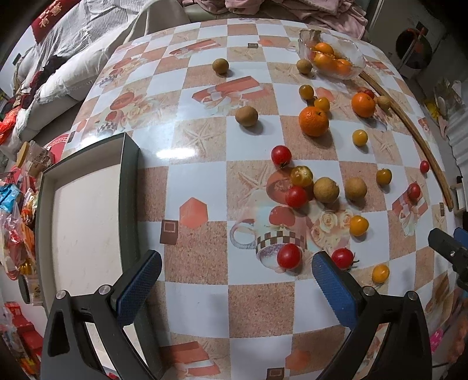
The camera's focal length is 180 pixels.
Q: 4.7 cm wide hole, the dark red tomato @ (281, 156) pass or not
A: Yes
B: No
A: A
Q: Give the depth of the red cherry tomato @ (288, 257) relative to the camera.
A: 41.0 cm
B: 24.6 cm
C: 68.2 cm
D: 14.8 cm
A: D
Q: Can I get the width of the red cherry tomato @ (288, 257)?
A: 2.4 cm
B: 3.6 cm
C: 5.5 cm
A: A
